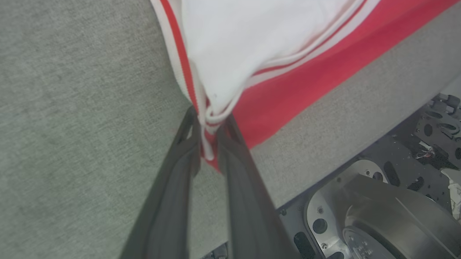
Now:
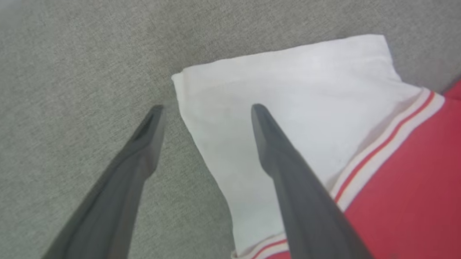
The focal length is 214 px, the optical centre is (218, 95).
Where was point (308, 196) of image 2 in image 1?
on the gripper
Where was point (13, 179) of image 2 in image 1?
out of view
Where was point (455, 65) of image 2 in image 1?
out of view
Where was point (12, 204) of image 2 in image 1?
out of view
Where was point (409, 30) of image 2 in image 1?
out of view
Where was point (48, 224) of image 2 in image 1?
out of view
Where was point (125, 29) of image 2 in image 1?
out of view
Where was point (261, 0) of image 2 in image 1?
out of view
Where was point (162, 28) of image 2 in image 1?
out of view
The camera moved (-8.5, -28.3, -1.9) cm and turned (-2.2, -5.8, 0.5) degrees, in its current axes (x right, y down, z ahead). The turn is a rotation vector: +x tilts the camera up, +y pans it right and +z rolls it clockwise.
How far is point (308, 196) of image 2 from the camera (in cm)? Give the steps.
In image 1: it moves with the camera, so can't triangulate
Depth by eye ≈ 6.3 cm
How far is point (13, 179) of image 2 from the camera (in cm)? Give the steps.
In image 1: out of view, so can't triangulate
Depth by eye ≈ 13.4 cm
